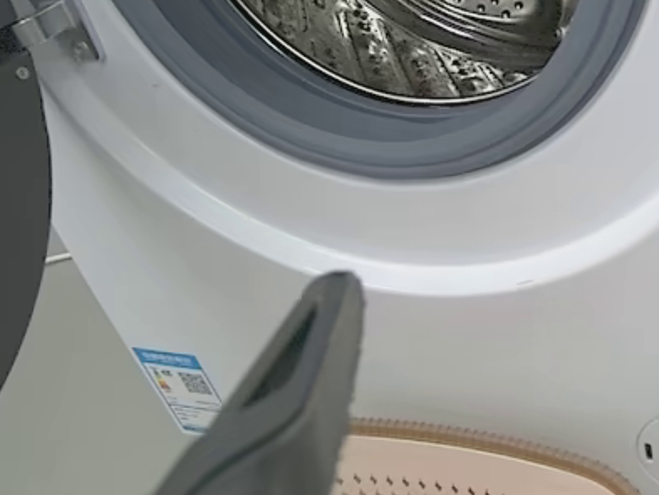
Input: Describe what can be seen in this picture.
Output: A gripper finger points toward the front of a white washing machine with its door open, showing the metal drum, with a pinkish perforated basket below.
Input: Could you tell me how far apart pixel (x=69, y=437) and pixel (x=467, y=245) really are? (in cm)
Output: Around 57.6 centimeters, point to point.
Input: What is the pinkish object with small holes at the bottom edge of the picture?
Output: A plastic basket
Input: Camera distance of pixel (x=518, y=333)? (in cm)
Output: 54.3 centimeters.
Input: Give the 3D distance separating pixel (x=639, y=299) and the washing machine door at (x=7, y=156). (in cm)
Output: About 39.3 centimeters, straight-line.
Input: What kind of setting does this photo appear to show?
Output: A laundry area
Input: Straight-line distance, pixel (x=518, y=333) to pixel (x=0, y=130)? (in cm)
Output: I'd say 34.2 centimeters.
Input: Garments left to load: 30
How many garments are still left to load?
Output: 30 garments
